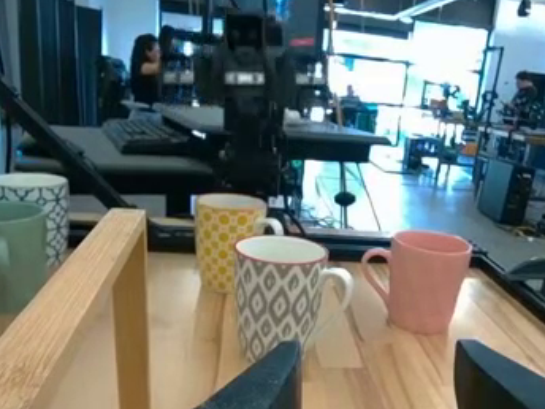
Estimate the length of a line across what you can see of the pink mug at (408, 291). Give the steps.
Physical size ≈ 12.4 cm
Edge pixels: (399, 328), (423, 231)
Apparent size = √((423 - 399)² + (328 - 231)²) = 100 px
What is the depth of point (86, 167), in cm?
68.3
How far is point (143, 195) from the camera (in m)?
1.02
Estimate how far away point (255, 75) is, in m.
0.55
